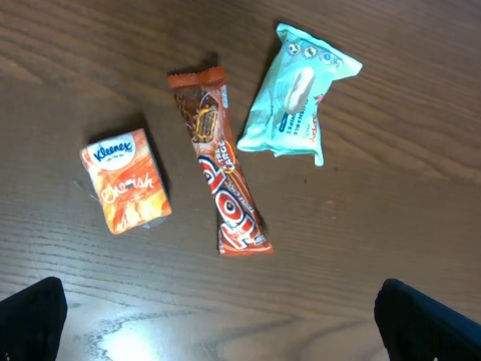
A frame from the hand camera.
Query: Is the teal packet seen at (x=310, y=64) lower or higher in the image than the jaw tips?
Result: In the image, the teal packet seen at (x=310, y=64) appears higher than the jaw tips.
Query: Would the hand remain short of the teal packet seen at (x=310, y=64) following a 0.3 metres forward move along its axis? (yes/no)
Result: no
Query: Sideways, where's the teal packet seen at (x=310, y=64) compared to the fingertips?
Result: Best guess: 0.078 metres right.
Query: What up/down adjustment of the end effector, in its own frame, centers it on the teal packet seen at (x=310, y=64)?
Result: Move the gripper 0.039 metres up.
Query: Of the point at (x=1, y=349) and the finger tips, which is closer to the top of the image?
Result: The finger tips are nearer the top of the image than the point at (x=1, y=349).
